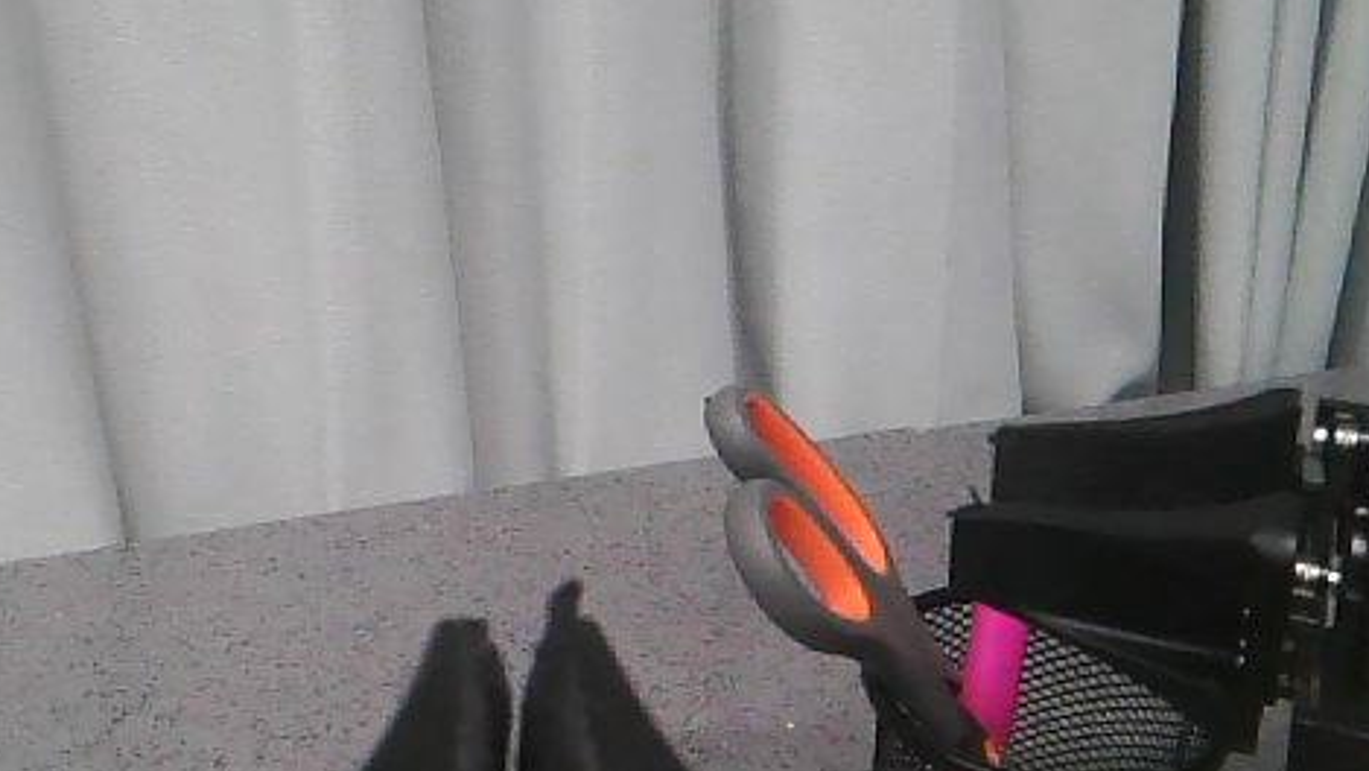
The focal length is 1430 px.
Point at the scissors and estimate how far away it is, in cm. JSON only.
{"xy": [810, 547], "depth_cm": 35.0}
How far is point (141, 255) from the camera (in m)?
0.62
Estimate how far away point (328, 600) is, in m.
0.59
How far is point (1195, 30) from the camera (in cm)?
72.0
